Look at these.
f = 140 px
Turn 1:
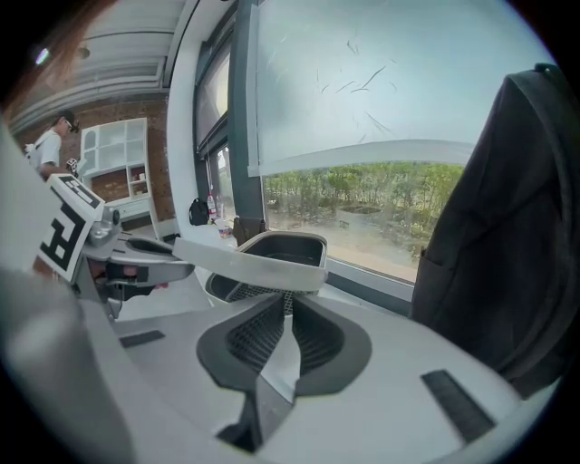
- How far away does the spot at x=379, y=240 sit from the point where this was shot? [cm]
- 35.4 centimeters
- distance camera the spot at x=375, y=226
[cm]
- 35.3 centimeters
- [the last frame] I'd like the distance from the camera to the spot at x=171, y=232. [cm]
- 180.5 centimeters
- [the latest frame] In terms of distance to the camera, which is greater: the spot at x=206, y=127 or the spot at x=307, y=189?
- the spot at x=206, y=127
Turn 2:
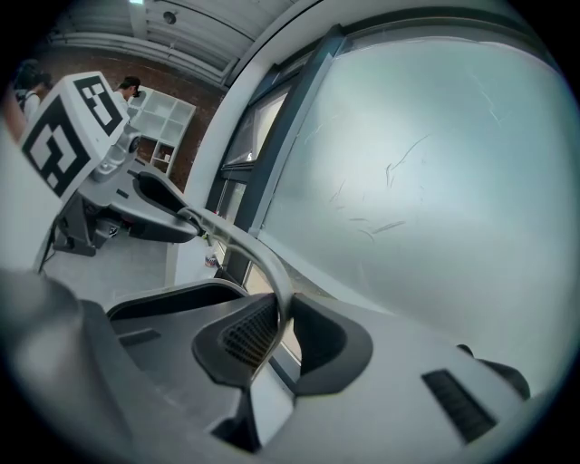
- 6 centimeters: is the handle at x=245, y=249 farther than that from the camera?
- yep
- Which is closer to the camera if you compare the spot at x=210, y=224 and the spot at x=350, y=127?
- the spot at x=210, y=224
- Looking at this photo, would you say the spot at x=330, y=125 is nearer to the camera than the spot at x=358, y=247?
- nope
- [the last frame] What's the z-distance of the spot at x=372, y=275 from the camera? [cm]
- 30.3 centimeters
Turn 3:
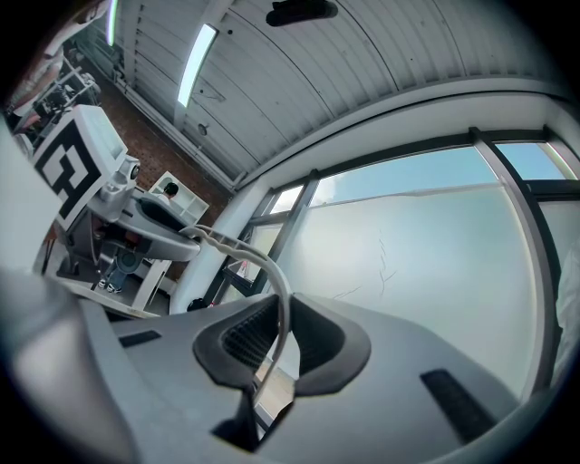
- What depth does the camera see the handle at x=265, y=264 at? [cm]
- 10.8 centimeters
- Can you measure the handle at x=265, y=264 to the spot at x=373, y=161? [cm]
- 142.1 centimeters
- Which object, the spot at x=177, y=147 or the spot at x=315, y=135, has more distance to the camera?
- the spot at x=177, y=147
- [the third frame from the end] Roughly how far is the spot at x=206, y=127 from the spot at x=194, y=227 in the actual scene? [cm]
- 94.6 centimeters
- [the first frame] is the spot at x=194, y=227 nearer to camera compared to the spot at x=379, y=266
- nope
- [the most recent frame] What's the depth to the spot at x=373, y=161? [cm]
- 108.2 centimeters
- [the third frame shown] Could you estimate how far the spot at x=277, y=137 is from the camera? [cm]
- 170.4 centimeters
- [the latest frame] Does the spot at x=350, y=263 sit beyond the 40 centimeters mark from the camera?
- yep
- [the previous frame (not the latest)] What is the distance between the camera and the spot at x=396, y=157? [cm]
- 29.4 centimeters
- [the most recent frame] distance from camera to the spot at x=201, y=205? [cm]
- 224.3 centimeters
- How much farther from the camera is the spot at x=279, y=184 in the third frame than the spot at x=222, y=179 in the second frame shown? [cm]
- 83.7 centimeters
